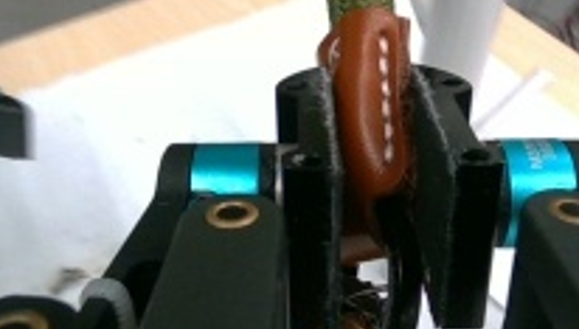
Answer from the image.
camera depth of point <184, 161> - 9.5cm.
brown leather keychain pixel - <366, 105>
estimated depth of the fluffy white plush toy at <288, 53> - Not in view.
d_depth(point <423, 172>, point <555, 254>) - 3.0cm.
